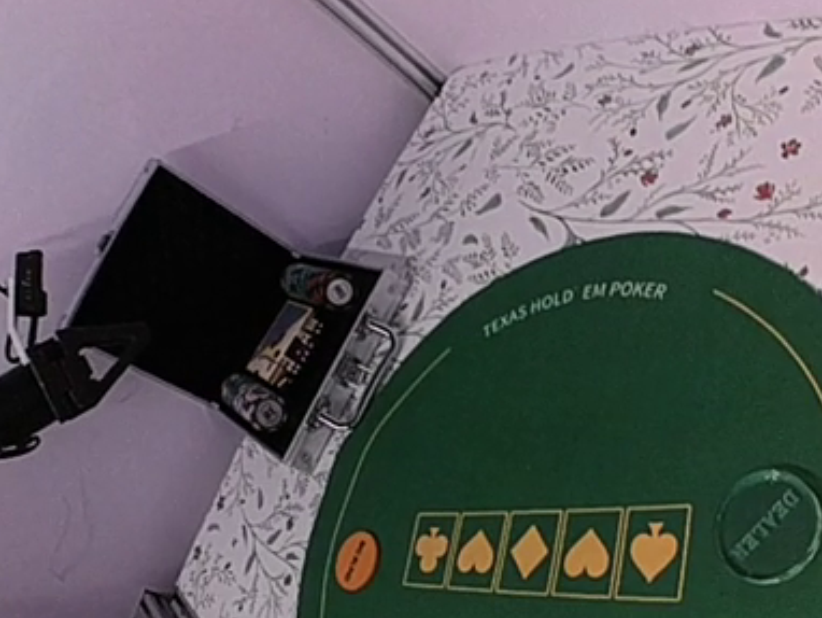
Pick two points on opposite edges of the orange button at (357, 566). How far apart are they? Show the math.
Physical size ≈ 4.8 cm
Endpoints: (357, 532), (357, 591)
Size in the image = 591 - 532 = 59 px
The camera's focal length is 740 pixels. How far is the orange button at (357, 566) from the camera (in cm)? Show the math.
Depth = focal length · physical size / size in the image = 740 · 4.8 / 59 = 60.2 cm
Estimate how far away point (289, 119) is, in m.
0.788
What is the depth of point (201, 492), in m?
0.833
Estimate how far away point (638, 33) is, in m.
0.622
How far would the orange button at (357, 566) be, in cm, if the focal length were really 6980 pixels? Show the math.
Depth = focal length · physical size / size in the image = 6980 · 4.8 / 59 = 567.9 cm
